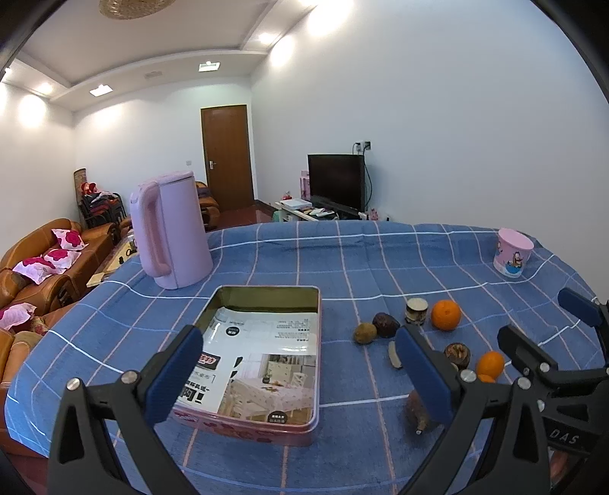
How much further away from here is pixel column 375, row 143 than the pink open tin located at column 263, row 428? Approx. 53.7 inches.
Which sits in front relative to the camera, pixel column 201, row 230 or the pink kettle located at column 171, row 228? The pink kettle located at column 171, row 228.
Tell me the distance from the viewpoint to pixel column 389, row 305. Approx. 13.0 inches.
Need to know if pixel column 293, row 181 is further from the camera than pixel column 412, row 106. Yes.
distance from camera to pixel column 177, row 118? Approx. 123.2 inches.
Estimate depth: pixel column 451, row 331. Approx. 10.3 inches.
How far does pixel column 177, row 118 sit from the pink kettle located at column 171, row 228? Approx. 162.7 inches.
